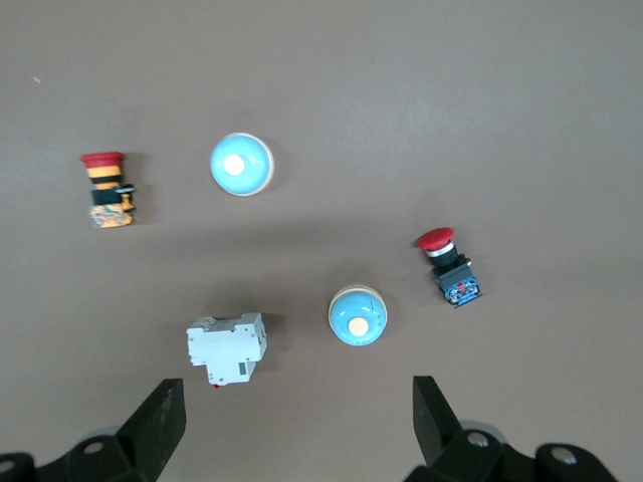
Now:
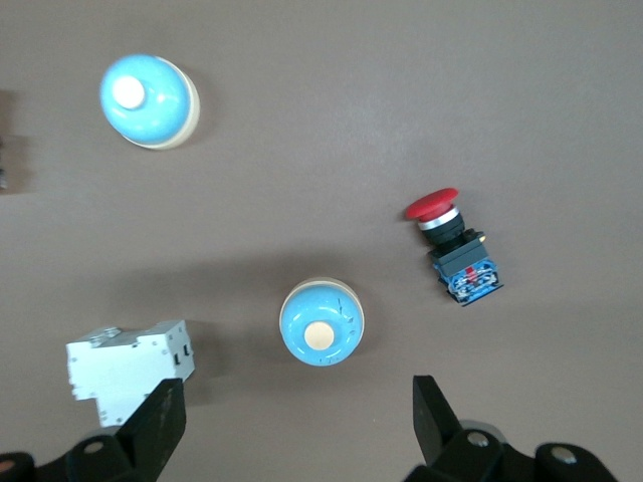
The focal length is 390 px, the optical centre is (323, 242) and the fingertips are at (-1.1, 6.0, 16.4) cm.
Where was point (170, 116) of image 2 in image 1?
[257, 177]
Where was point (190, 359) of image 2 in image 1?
[265, 340]
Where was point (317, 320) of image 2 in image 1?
[357, 316]
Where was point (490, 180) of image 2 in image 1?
[476, 220]
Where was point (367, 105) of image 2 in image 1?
[391, 167]
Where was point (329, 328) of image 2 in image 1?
[364, 322]
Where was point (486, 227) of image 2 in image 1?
[472, 253]
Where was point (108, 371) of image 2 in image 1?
[214, 347]
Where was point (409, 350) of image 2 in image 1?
[417, 336]
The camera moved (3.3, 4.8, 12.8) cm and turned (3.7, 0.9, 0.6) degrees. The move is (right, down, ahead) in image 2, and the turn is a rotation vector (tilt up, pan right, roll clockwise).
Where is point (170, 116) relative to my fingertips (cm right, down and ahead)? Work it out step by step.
Same point in image 1: (257, 177)
Lens distortion: small
With the camera's turn undone = (257, 177) rotated by (-3.7, -0.9, -0.6) degrees = (251, 203)
Shift in y = 203 − 116 = 87 px
Pixels from centre = 203 − 242 = -39 px
Depth = (focal length × move down − pixels from centre × move ahead) ÷ shift = (390 × 4.8 − (-39) × 12.8) ÷ 87 = (1872 − (-499.2)) ÷ 87 = 2371.2 ÷ 87 = 27.3 cm
Right of the camera = (x − centre x) × depth ÷ focal length = (170 − 323) × 27.3 ÷ 390 = -10.7 cm
Down from the camera = (y − centre y) × depth ÷ focal length = (116 − 242) × 27.3 ÷ 390 = -8.8 cm
From the fingertips = (right, down, depth) − fingertips = (-10.7, -8.8, 27.3) − (-1.1, 6.0, 16.4) = (-9.6, -14.8, 10.9) cm
Between the fingers? no
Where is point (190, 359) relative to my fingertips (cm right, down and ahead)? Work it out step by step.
Same point in image 1: (265, 340)
Lens distortion: small
With the camera's turn undone = (265, 340) rotated by (-3.7, -0.9, -0.6) degrees = (259, 368)
Shift in x = 259 − 190 = 69 px
Pixels from centre = 259 − 323 = -64 px
Depth = (focal length × move right − pixels from centre × move ahead) ÷ shift = (390 × 3.3 − (-64) × 12.8) ÷ 69 = (1287 − (-819.2)) ÷ 69 = 2106.2 ÷ 69 = 30.5 cm
Right of the camera = (x − centre x) × depth ÷ focal length = (190 − 323) × 30.5 ÷ 390 = -10.4 cm
Down from the camera = (y − centre y) × depth ÷ focal length = (359 − 242) × 30.5 ÷ 390 = 9.2 cm
From the fingertips = (right, down, depth) − fingertips = (-10.4, 9.2, 30.5) − (-1.1, 6.0, 16.4) = (-9.3, 3.2, 14.1) cm
Between the fingers? no
